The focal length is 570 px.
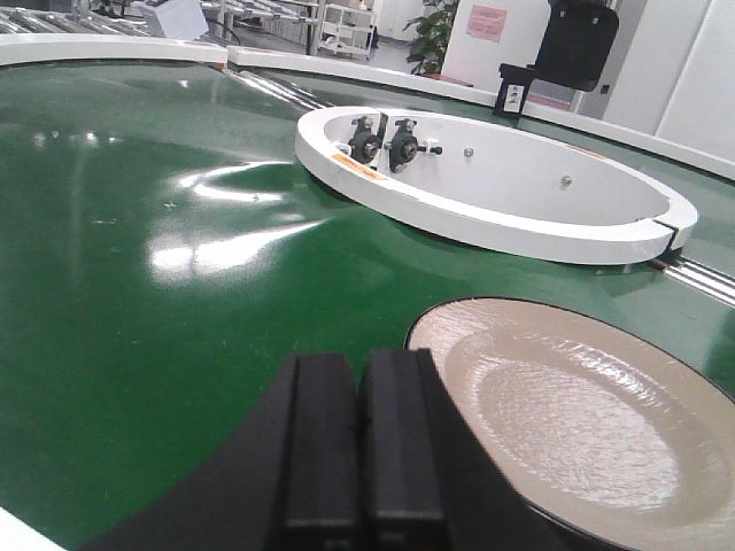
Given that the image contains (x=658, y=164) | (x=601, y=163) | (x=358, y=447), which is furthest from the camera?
(x=658, y=164)

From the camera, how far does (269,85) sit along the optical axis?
47.66 inches

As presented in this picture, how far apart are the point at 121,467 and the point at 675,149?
4.883 ft

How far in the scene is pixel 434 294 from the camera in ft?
1.661

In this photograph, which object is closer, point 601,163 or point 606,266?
point 606,266

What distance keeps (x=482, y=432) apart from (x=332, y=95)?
1.052m

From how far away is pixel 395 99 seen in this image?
54.64 inches

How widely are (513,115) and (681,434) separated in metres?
1.253

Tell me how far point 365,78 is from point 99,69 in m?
0.722

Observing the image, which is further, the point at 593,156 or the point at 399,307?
the point at 593,156

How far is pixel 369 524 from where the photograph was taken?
0.246ft

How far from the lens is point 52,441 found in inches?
11.07

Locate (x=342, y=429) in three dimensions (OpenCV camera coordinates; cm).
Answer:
(-0.2, 2.9, 9.4)

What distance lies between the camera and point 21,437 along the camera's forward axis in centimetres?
27.9

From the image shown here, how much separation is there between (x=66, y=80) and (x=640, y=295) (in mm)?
879

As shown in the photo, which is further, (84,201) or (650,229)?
(650,229)

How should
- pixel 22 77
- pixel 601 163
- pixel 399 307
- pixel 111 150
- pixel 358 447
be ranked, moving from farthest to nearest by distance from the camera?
pixel 601 163 → pixel 22 77 → pixel 111 150 → pixel 399 307 → pixel 358 447

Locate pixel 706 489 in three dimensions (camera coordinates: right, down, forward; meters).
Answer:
(0.192, 0.130, 0.311)

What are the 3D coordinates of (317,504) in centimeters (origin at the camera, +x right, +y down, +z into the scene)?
(-0.5, 3.5, 7.8)

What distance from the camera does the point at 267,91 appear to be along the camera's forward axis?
1.159 metres

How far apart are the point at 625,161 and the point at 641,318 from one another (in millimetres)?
860

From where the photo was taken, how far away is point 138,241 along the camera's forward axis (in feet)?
1.577

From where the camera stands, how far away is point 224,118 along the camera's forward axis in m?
0.897
